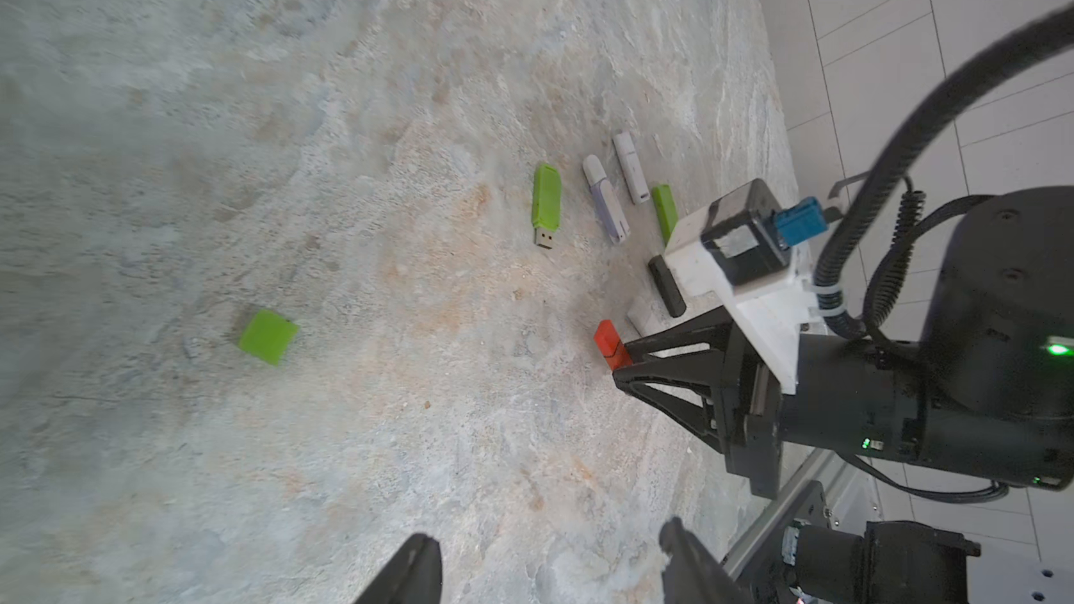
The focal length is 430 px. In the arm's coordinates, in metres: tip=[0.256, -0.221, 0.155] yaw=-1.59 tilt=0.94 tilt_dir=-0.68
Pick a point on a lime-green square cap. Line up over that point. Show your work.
Lime-green square cap: pixel (267, 337)
Where the gripper would land: (361, 473)
Offset right in the image ~ -0.044 m
Offset up in the image ~ 0.055 m
Image right, in the arm's axes = (cos(yaw), sin(yaw)) = (cos(-1.59), sin(-1.59)) = (-0.019, -1.000)
Image up, in the arm's axes = (-sin(yaw), cos(yaw)) = (1.000, -0.019)
Move = offset right * image right + offset up * image up = -0.044 * (-0.019, -1.000) + 0.055 * (1.000, -0.019) = (0.056, 0.043) m
Goal = tip + move = (0.256, -0.221) + (0.056, 0.043) = (0.312, -0.178) m
Distance to move = sqrt(0.056**2 + 0.043**2) = 0.071 m
Lined up before moving (within 0.02 m)? 0.071 >= 0.02, so no
